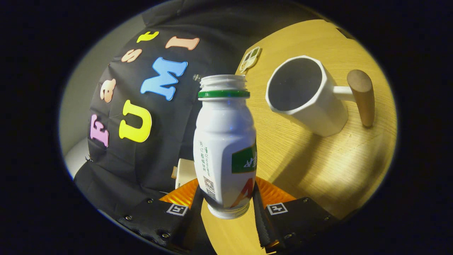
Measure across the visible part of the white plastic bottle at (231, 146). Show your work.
Physical size ≈ 4.9 cm
Endpoints: (193, 146), (256, 146)
Size in the image = 256 − 193 = 63 px
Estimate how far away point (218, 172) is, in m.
0.079
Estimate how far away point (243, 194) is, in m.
0.092
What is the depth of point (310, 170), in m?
0.127
